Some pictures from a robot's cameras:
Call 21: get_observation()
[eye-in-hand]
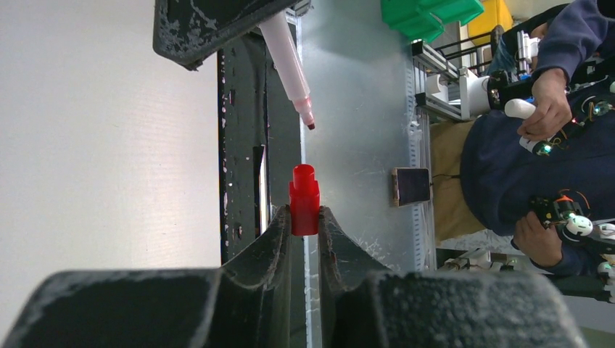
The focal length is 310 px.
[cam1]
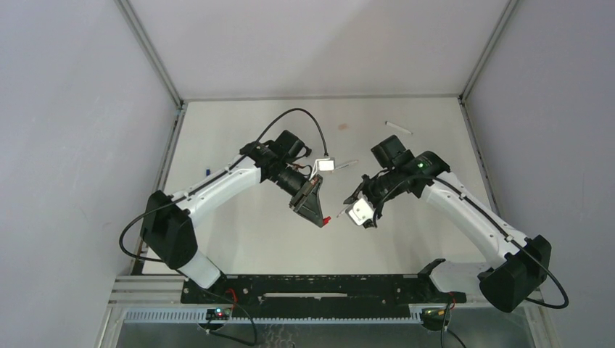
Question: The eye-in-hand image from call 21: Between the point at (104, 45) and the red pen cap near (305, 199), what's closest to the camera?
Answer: the red pen cap near (305, 199)

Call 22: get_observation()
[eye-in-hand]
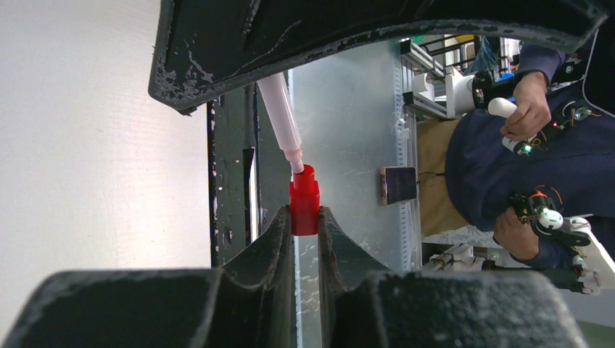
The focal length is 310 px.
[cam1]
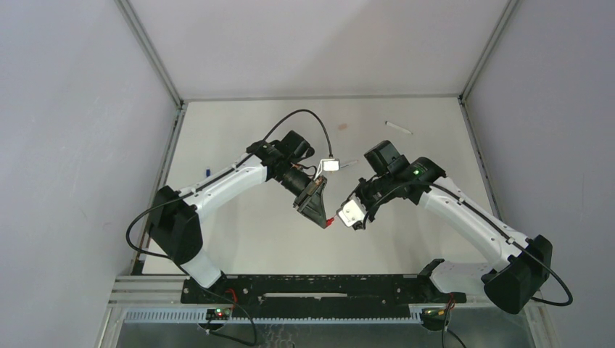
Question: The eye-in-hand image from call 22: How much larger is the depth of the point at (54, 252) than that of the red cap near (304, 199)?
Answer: 0.096m

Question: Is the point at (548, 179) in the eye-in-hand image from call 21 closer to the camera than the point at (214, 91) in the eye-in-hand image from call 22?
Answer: no

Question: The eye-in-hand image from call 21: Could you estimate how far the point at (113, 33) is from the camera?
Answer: 0.270m

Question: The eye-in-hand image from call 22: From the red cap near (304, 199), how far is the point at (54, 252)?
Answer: 0.214m

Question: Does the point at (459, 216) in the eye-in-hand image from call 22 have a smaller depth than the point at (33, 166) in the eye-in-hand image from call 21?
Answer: no

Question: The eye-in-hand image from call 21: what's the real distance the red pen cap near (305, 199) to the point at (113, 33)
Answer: 0.258m

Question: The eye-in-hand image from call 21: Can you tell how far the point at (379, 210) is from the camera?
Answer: 0.574m

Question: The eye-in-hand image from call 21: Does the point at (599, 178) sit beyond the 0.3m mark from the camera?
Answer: yes

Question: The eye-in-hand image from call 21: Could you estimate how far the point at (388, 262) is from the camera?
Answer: 0.590m

